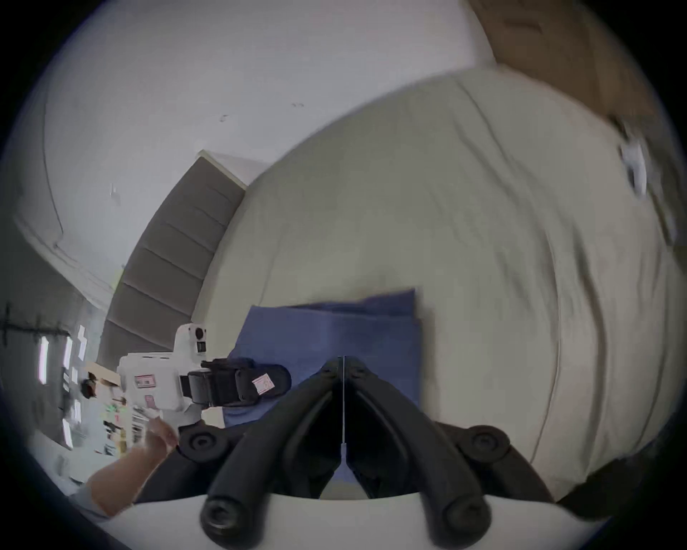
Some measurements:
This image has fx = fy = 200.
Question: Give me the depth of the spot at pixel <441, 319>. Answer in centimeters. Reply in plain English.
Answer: It's 20.7 cm away.

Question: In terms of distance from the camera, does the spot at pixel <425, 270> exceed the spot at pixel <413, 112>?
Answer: No.

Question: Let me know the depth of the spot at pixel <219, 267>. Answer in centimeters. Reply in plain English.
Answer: Its depth is about 68.1 cm.

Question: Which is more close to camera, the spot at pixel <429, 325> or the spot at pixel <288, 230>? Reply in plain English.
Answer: That would be the spot at pixel <429, 325>.

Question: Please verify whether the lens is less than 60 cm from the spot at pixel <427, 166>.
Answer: Yes.

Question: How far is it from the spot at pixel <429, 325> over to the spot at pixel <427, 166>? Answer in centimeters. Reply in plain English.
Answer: ~28.9 cm

